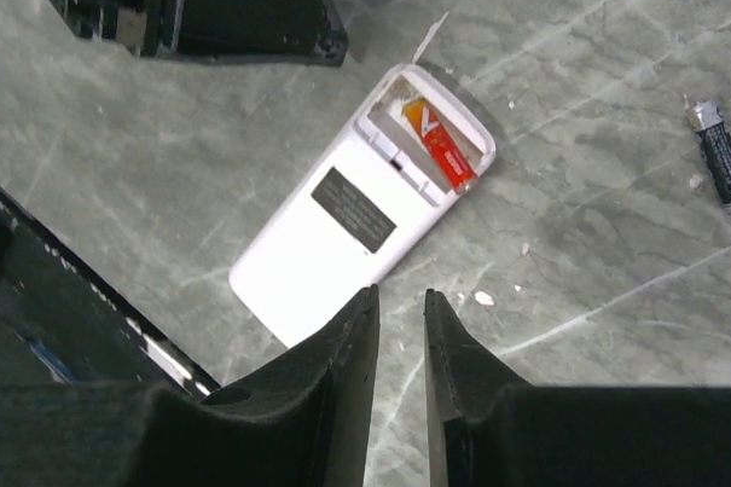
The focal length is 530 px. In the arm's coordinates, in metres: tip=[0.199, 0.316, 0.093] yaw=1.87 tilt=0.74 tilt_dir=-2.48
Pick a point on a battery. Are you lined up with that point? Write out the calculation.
Battery: pixel (718, 151)
Spot straight below the gripper: (466, 243)
Gap right in the image ≈ 0.092 m
Gap up in the image ≈ 0.040 m
Image right, in the arm's axes = (cos(yaw), sin(yaw)) = (cos(1.87), sin(1.87)) = (-0.295, 0.956)
Image up, in the arm's axes = (-sin(yaw), cos(yaw)) = (-0.956, -0.295)
Move = gap right × image right + gap up × image up = 0.092 × (-0.295, 0.956) + 0.040 × (-0.956, -0.295) = (-0.065, 0.076) m
Goal = tip + move = (0.199, 0.316) + (-0.065, 0.076) = (0.134, 0.392) m
Length of the move = √((-0.065)² + 0.076²) = 0.100 m
Lined up (within 0.02 m)? 0.100 ≥ 0.02, so no
